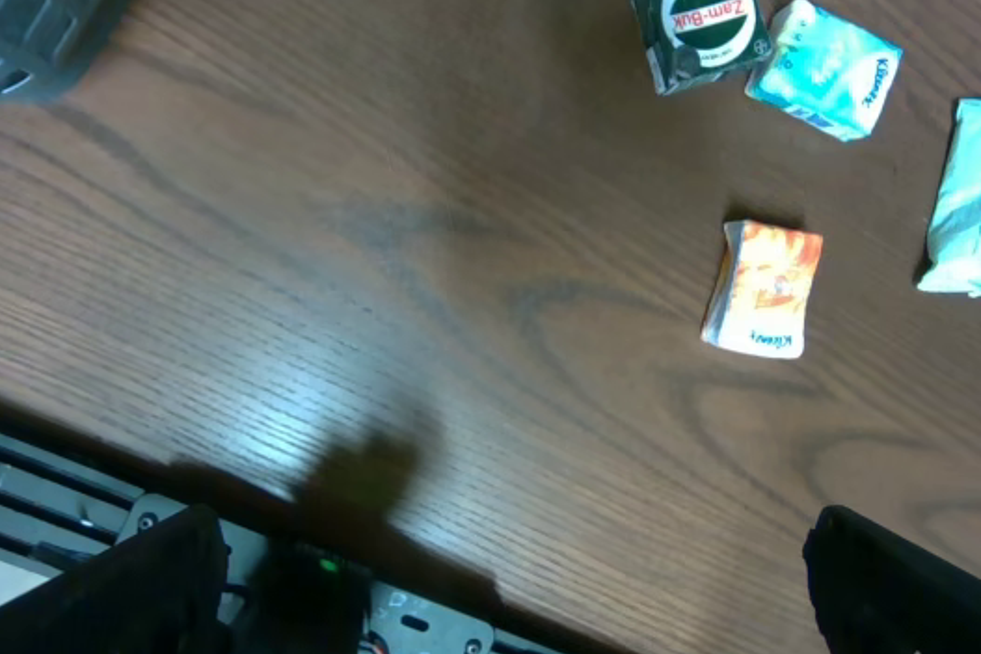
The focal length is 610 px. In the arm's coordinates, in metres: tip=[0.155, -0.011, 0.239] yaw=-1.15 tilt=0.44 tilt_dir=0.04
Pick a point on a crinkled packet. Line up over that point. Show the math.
Crinkled packet: at (773, 256)
Going straight down, the gripper lands at: (432, 365)
Gap right in the picture ≈ 0.187 m
Gap up in the picture ≈ 0.063 m
Picture right, in the arm's axes = (cos(yaw), sin(yaw)) = (cos(-1.15), sin(-1.15)) = (0.408, -0.913)
Picture up, in the arm's axes = (-sin(yaw), cos(yaw)) = (0.913, 0.408)
Move = gap right · picture right + gap up · picture up = 0.187 · (0.408, -0.913) + 0.063 · (0.913, 0.408) = (0.134, -0.145) m
New position = tip + move = (0.155, -0.011) + (0.134, -0.145) = (0.289, -0.156) m
Distance to move = √(0.134² + (-0.145)²) = 0.197 m
Lined up to begin with (within 0.02 m)? 0.197 ≥ 0.02, so no
